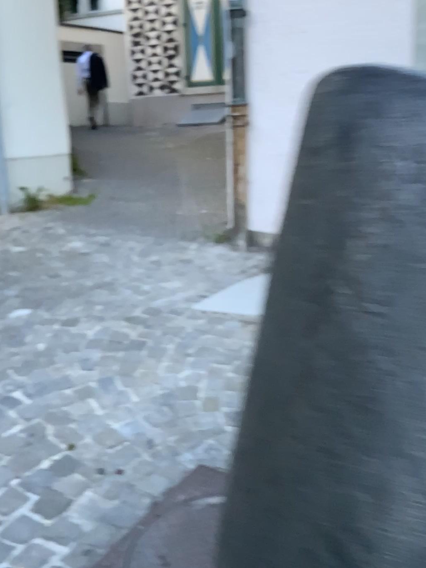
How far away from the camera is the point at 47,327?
304 centimetres

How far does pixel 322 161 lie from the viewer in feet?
2.25

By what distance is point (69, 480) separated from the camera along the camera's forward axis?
2.03 m

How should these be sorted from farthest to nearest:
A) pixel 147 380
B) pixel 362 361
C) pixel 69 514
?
pixel 147 380 → pixel 69 514 → pixel 362 361

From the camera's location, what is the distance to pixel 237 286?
11.4 feet

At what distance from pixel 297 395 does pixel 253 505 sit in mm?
135

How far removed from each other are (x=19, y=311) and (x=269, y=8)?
2.34 meters

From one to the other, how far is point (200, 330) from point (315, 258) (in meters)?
2.33

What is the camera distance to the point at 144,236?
15.2ft

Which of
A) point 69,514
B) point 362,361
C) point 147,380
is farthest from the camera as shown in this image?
point 147,380

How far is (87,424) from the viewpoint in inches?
91.0

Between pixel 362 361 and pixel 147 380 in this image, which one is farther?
pixel 147 380

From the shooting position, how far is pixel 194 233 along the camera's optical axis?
466 cm

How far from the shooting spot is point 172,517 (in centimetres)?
189

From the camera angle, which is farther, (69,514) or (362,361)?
(69,514)

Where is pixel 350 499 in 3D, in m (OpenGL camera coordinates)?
(0.13, -0.20, -0.63)

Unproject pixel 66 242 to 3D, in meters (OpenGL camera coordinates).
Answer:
(-1.00, 0.28, -4.50)

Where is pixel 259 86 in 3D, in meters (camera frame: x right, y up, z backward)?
(0.29, 1.23, -4.21)

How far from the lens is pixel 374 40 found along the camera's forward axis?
3.79m

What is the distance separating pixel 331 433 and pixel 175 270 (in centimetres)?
319

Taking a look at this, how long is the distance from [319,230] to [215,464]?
1.61m

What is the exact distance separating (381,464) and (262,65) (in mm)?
3874
